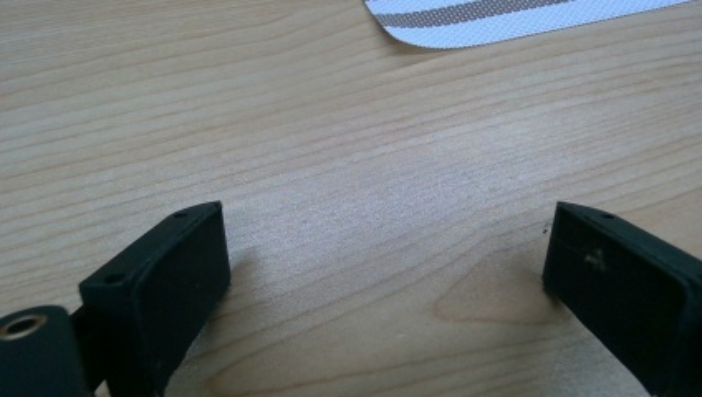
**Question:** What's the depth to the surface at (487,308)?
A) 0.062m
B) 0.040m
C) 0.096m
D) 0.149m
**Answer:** C) 0.096m

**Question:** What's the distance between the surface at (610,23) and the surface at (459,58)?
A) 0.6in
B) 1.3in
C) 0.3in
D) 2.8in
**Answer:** D) 2.8in

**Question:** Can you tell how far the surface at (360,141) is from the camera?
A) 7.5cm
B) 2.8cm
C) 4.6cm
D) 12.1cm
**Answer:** D) 12.1cm

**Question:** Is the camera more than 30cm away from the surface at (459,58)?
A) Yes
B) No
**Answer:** B) No

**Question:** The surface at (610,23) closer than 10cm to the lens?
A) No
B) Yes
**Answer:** A) No

